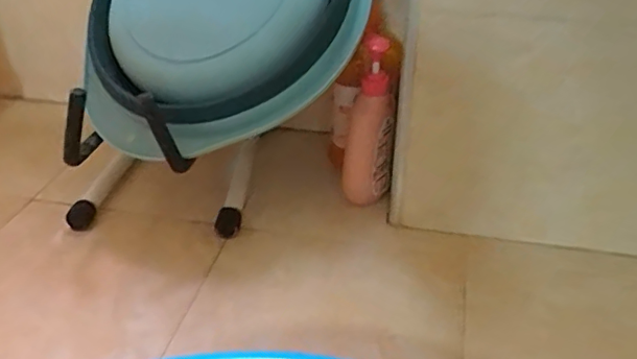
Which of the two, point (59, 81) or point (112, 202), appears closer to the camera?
point (112, 202)

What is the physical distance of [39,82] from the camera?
104.8 centimetres

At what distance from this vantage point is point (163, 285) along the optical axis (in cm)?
69.2

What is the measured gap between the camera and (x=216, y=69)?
2.355 ft

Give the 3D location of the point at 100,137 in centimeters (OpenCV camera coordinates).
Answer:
(-26.2, -5.1, 69.9)

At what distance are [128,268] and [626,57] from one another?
649 millimetres

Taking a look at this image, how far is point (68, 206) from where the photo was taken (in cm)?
80.9

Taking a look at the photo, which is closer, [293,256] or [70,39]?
[293,256]

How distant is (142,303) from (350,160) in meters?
0.341

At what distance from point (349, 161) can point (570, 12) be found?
1.165ft

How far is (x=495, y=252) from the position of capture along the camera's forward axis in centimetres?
74.7

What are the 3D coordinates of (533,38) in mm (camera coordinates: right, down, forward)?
(221, -146, 597)

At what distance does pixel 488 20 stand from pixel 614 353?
1.219ft

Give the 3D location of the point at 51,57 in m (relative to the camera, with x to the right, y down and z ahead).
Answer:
(-0.471, -0.215, 1.026)

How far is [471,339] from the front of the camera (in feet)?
2.084

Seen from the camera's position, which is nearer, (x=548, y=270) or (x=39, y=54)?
(x=548, y=270)

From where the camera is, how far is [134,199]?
816 mm

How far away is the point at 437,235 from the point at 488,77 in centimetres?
21.6

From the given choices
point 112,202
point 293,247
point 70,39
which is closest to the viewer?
point 293,247

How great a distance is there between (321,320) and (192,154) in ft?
0.773

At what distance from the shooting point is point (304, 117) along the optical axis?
0.959 m

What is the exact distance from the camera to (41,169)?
88.9cm

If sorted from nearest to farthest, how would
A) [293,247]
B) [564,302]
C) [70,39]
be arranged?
[564,302]
[293,247]
[70,39]
